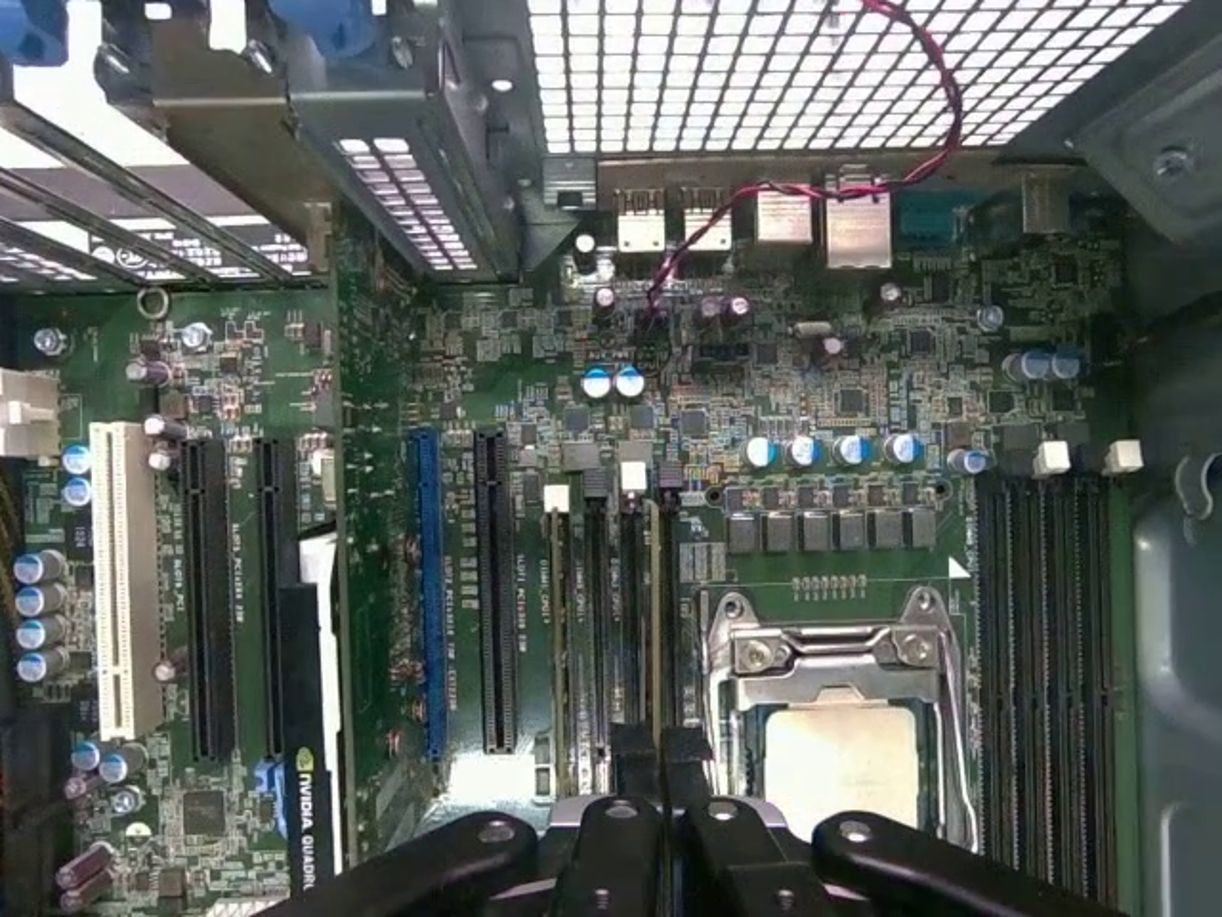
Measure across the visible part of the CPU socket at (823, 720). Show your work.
True size ≈ 7.4 cm
Endpoints: (705, 723), (963, 717)
Size in pixels = √((963 - 705)² + (723 - 717)²) = 258 px
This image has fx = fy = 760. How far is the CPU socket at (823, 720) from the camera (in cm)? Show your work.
Depth = focal length × true size / size in pixels = 760 × 7.4 / 258 = 21.8 cm
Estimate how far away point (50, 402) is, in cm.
21.0
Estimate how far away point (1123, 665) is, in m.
0.220
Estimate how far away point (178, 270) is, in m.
0.200
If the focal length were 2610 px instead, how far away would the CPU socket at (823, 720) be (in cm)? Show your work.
Depth = focal length × true size / size in pixels = 2610 × 7.4 / 258 = 74.9 cm
